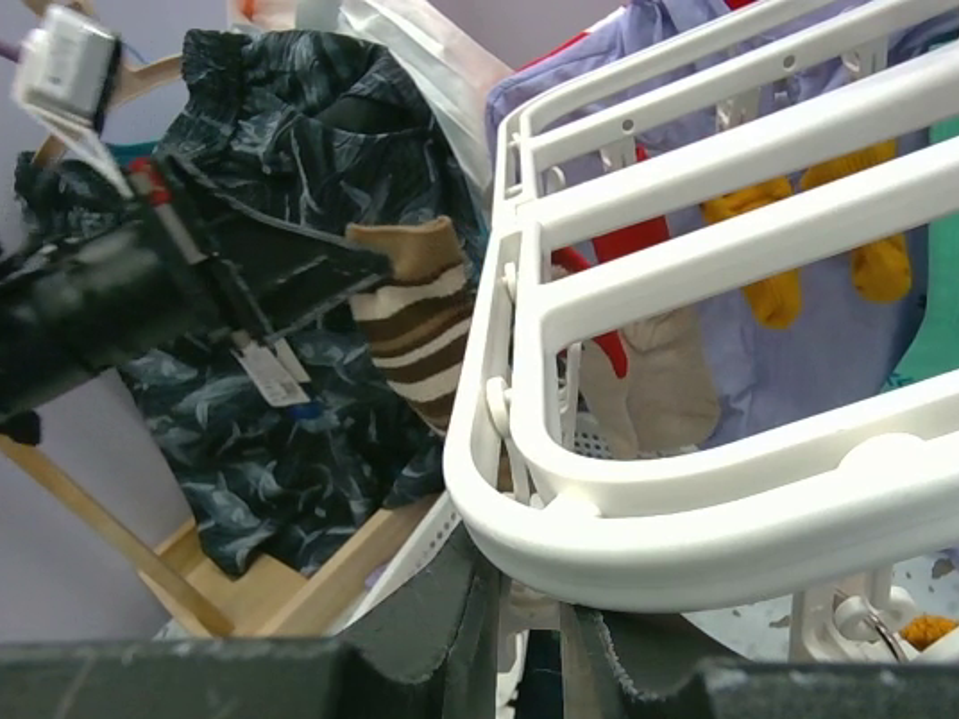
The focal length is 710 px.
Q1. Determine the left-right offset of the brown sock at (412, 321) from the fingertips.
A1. left 0.071 m

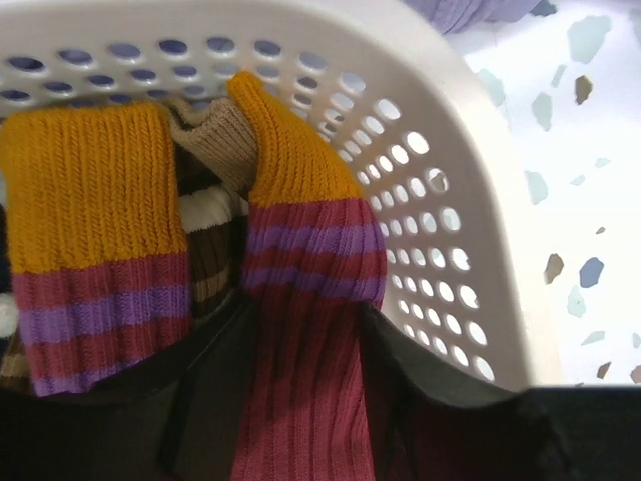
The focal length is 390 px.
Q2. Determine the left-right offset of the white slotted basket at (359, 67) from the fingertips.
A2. right 0.016 m

